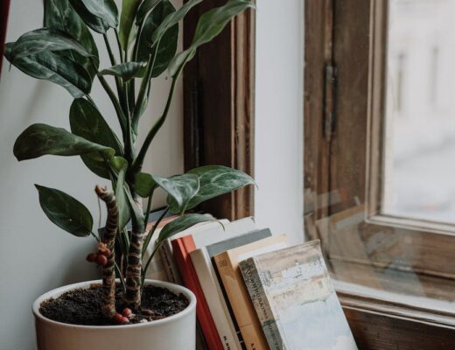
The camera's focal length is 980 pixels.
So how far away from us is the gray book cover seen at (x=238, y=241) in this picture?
roughly 1.33 metres
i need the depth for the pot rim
roughly 1.09 metres
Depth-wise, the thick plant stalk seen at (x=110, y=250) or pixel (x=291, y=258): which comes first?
the thick plant stalk seen at (x=110, y=250)
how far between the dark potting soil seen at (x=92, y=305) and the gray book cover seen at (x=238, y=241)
roughly 0.26 metres
